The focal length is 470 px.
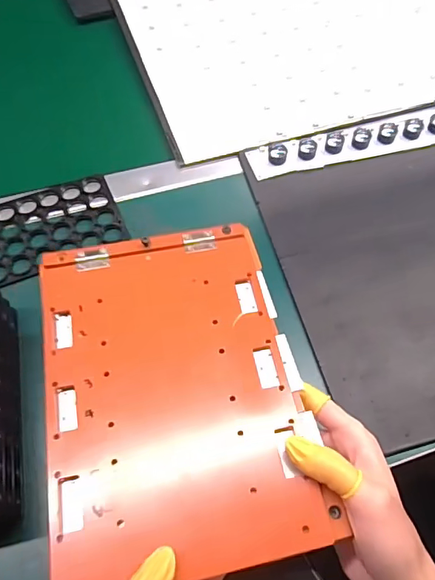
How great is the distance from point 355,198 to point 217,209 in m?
0.154

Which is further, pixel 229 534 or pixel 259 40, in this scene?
pixel 259 40

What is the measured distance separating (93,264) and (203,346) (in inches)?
4.39

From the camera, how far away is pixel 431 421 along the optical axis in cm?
39.0

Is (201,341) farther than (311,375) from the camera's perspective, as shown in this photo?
No

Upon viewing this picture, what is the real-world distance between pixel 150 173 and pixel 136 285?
22.2cm

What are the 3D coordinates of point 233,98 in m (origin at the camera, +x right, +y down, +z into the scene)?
(0.022, -0.235, 0.597)

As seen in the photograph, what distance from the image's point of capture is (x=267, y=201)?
20.34 inches

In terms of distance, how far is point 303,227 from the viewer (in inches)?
19.81

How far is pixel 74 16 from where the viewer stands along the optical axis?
27.00 inches

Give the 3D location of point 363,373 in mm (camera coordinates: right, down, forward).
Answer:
(137, 79, 424)

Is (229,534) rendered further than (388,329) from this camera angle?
No

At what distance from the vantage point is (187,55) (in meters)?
0.637

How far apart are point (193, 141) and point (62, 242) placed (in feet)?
0.634

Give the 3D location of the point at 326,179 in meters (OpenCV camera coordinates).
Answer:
(0.125, -0.123, 0.532)

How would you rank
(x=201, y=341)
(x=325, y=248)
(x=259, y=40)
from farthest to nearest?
1. (x=259, y=40)
2. (x=325, y=248)
3. (x=201, y=341)

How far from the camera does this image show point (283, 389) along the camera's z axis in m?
0.312

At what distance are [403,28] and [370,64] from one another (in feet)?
0.313

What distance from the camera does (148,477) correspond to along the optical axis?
0.285m

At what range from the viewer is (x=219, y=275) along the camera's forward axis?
0.366 metres

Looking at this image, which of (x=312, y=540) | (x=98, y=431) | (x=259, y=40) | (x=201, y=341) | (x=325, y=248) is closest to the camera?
(x=312, y=540)

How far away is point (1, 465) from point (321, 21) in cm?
65.9

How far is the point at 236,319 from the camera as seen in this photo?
1.130 feet
